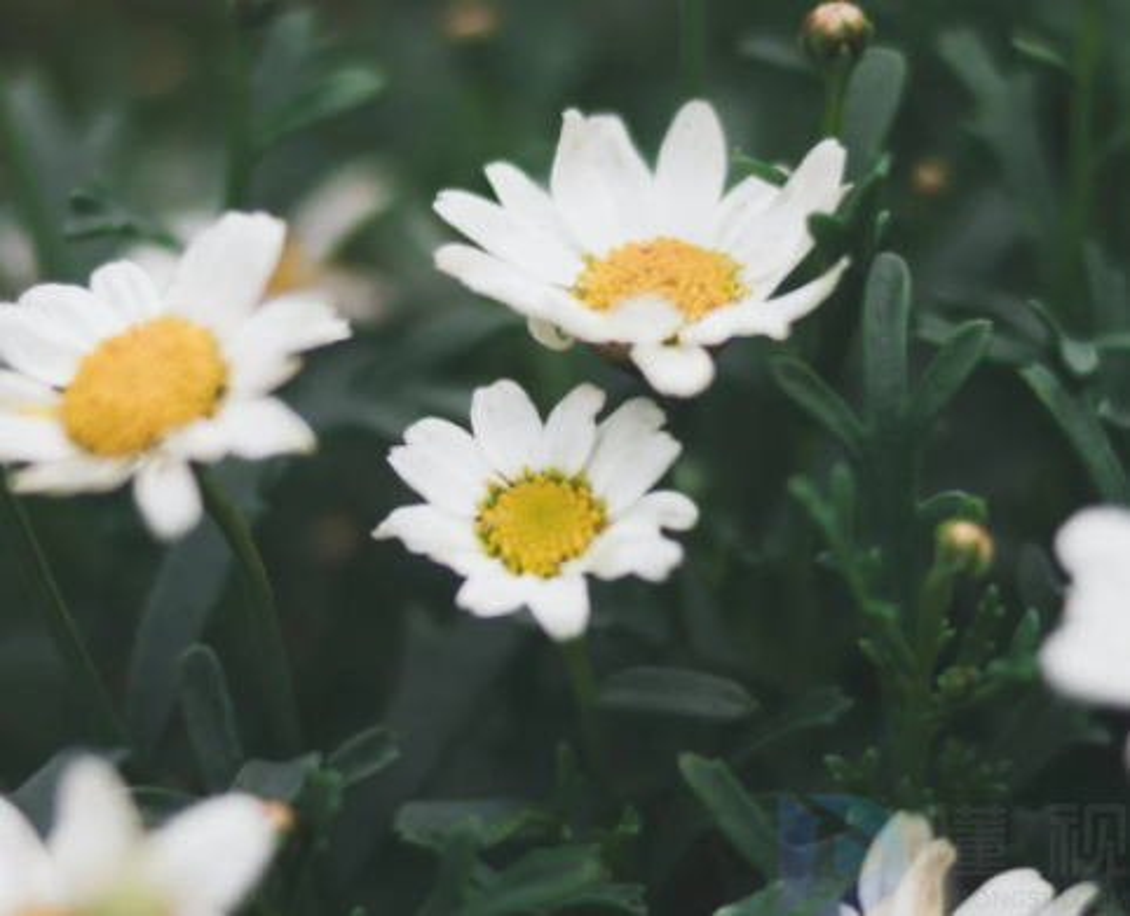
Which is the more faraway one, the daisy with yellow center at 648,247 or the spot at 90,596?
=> The spot at 90,596
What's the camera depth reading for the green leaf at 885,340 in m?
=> 0.229 m
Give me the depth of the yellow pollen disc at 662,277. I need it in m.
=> 0.230 m
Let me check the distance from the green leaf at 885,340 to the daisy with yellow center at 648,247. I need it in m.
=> 0.026 m
